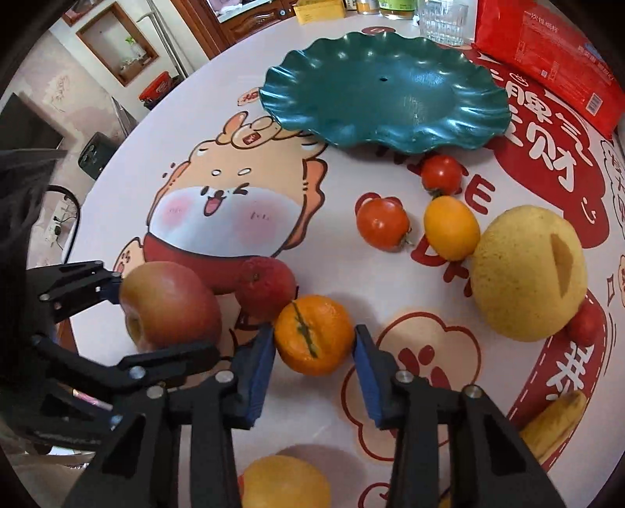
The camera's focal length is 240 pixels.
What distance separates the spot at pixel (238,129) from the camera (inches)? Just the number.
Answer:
8
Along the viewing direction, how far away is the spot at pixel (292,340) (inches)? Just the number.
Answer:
4
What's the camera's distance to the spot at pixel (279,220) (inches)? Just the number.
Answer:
6
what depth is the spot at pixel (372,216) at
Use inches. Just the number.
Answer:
5
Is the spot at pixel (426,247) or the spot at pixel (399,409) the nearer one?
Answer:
spot at pixel (399,409)
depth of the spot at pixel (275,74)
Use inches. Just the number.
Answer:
7
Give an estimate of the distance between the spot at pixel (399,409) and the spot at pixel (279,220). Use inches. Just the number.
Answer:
5
